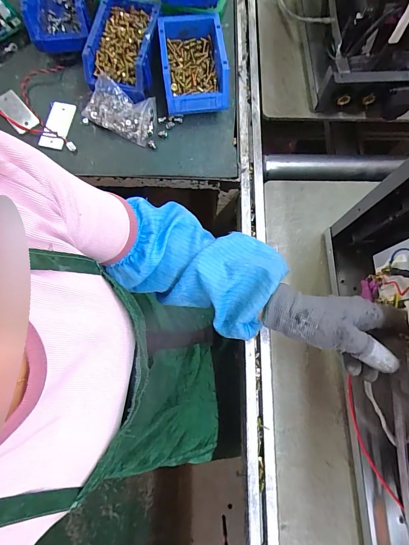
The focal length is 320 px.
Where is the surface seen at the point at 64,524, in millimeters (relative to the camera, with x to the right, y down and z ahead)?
(-455, 818, 1085)

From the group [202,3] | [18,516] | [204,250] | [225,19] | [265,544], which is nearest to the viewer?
[18,516]

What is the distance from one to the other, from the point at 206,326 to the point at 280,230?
0.24 metres

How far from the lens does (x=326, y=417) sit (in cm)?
47.7

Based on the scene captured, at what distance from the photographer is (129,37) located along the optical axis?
527 millimetres

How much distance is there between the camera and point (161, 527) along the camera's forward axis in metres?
1.02

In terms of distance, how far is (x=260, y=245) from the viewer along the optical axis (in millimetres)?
380

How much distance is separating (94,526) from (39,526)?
3.574ft

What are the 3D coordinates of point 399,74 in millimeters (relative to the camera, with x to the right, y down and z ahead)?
(323, -329, 498)

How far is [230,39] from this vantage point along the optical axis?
606 mm

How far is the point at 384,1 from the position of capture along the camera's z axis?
49.7cm

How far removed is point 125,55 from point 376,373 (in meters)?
0.61

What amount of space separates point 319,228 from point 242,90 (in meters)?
0.31

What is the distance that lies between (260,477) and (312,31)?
0.82 meters

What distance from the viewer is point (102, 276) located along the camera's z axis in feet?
0.98

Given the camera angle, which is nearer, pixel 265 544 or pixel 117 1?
pixel 265 544

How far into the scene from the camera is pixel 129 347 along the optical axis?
0.31 metres

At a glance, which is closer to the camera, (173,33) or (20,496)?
(20,496)

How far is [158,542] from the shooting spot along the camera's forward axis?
1068mm

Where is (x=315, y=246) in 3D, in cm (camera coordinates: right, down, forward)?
(19.1, -4.5, 53.4)

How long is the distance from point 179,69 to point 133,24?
10.9 cm

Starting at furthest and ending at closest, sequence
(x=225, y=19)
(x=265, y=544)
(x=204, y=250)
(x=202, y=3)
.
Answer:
(x=225, y=19) > (x=202, y=3) > (x=265, y=544) > (x=204, y=250)

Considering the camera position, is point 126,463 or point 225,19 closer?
point 126,463
